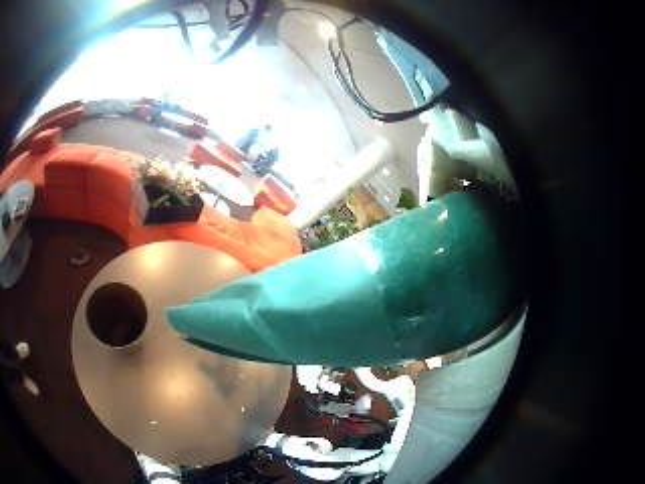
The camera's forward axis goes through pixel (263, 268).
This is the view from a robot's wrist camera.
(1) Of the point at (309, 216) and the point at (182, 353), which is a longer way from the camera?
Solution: The point at (309, 216).
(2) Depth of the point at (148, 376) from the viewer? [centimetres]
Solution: 30 cm.
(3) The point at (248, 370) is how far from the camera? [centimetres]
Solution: 52 cm.
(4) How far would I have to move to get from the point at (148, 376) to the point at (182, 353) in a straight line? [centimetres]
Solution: 13 cm.
